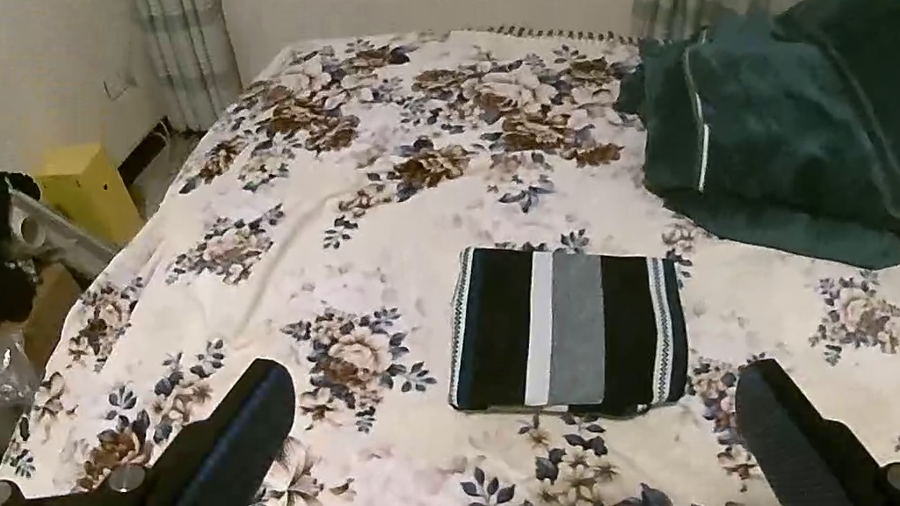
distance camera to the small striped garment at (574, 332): 659 mm
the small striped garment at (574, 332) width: 297 mm
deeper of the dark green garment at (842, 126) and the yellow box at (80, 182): The yellow box
